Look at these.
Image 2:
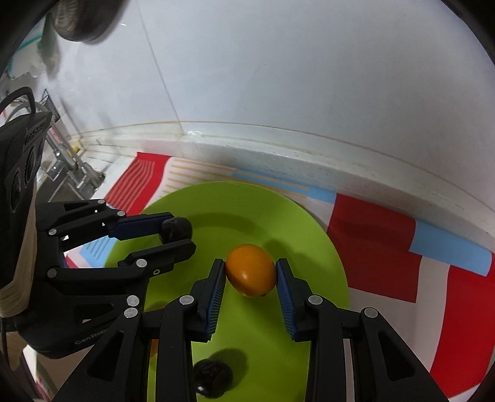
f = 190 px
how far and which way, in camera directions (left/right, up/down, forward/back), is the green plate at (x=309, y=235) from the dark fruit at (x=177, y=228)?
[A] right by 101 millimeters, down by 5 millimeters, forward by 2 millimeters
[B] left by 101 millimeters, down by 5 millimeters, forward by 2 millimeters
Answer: [A]
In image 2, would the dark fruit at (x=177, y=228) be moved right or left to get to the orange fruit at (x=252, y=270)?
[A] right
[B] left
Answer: [A]
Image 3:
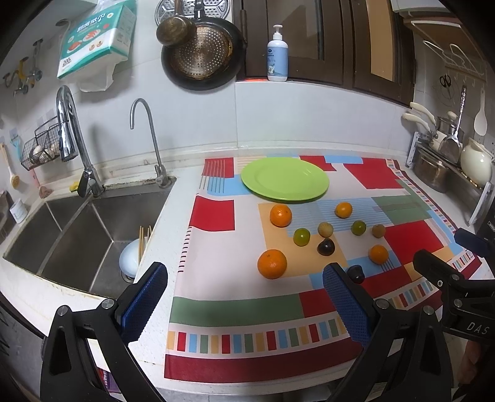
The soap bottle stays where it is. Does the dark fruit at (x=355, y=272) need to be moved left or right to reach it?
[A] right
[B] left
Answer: [B]
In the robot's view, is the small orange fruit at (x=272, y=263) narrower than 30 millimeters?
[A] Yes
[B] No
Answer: [B]
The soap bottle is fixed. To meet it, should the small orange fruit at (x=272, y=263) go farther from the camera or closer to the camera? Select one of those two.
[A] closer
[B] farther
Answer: [B]
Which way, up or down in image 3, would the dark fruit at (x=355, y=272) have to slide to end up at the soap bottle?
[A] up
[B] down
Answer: [A]
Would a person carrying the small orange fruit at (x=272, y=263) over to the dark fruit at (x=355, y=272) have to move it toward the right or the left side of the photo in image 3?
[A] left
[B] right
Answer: [B]
